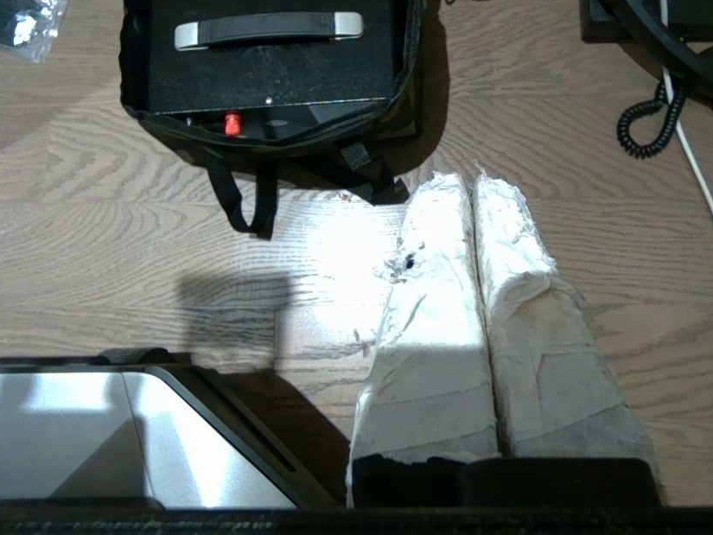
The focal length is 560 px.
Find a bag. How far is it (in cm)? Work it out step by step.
Location: (147, 115)
Edges: (121, 76), (418, 76)
Size in the image = 418 - 121 = 297 px
Real size ~ 30.9 cm
Depth = focal length * real size / size in the image = 560 * 30.9 / 297 = 58.3 cm
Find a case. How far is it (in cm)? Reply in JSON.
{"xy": [271, 73], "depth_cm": 58.3}
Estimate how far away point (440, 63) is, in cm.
74.0
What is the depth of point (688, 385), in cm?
66.3
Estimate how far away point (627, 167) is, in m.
0.707
